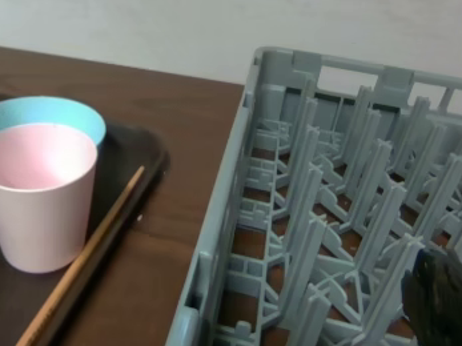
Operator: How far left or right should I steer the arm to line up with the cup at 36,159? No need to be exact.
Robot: left 108 mm
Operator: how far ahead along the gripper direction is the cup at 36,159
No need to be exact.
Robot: ~196 mm
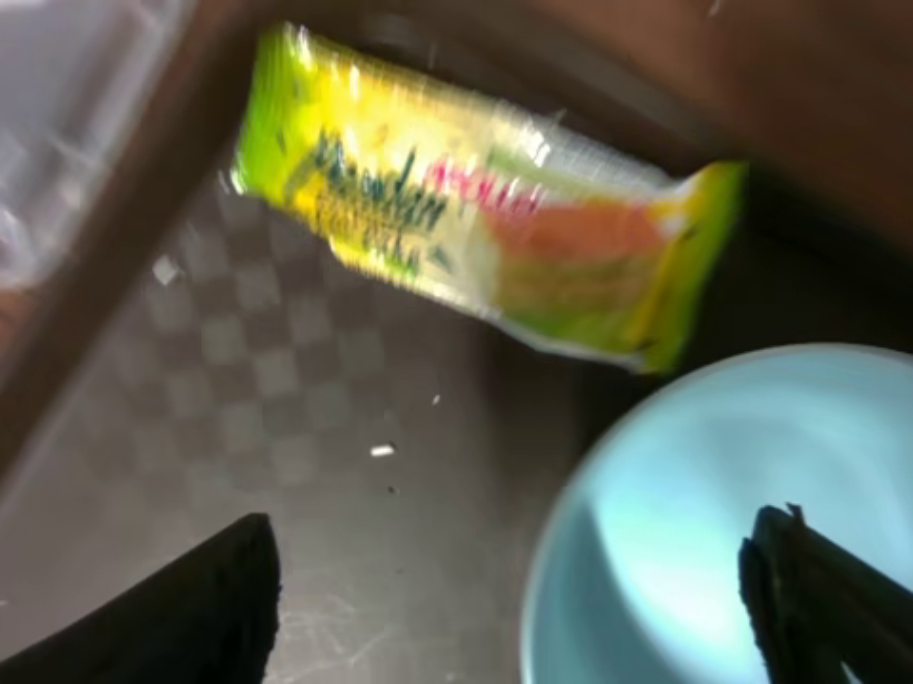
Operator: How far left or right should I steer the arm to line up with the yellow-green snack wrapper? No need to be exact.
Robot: left 10 mm
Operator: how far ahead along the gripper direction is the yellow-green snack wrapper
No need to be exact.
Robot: ~87 mm
